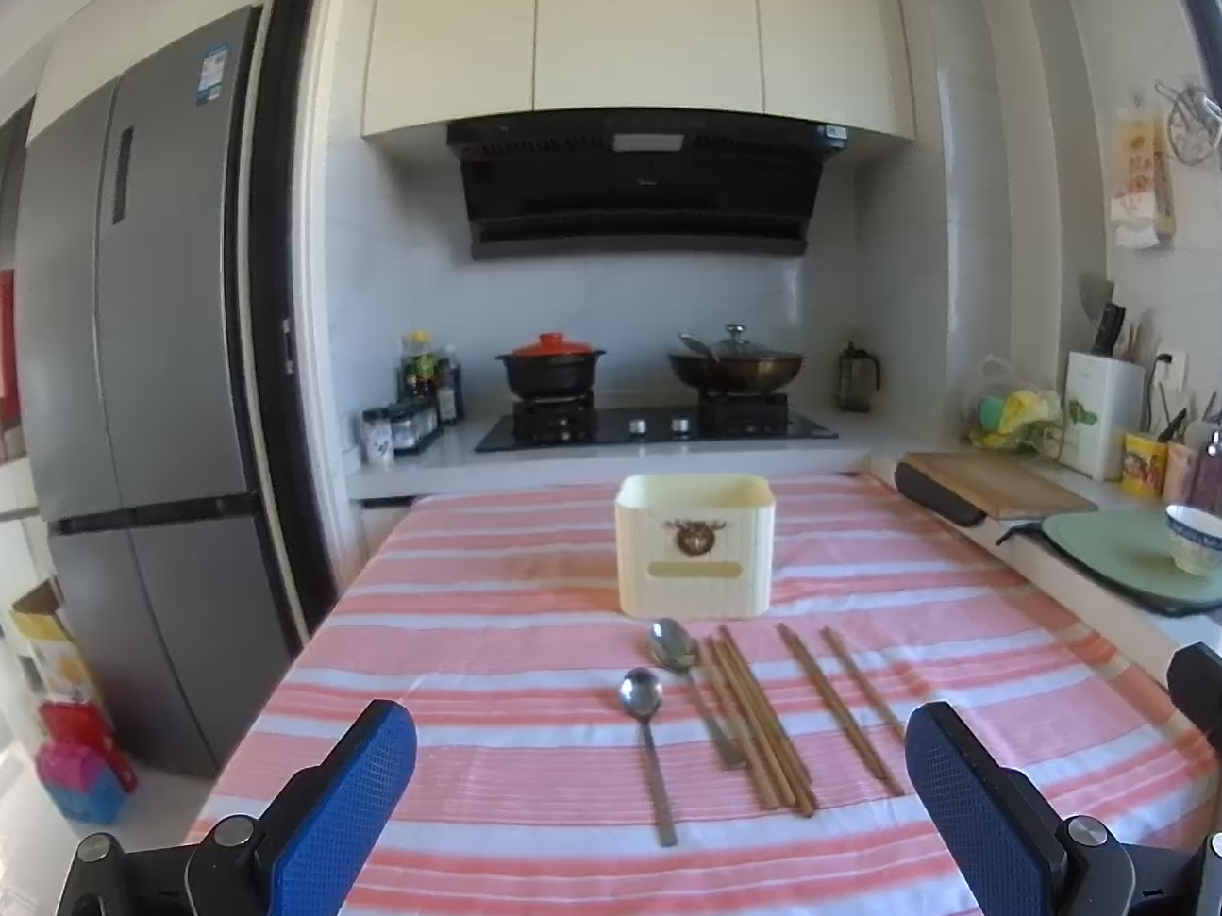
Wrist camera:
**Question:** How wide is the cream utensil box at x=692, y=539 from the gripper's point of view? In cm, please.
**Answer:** 15.7

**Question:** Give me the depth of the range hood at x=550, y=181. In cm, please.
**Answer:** 118.9

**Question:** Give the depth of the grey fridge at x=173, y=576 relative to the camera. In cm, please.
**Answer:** 95.6

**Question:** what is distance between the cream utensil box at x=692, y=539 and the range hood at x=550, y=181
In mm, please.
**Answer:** 1088

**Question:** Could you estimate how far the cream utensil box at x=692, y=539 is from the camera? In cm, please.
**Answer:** 57.9

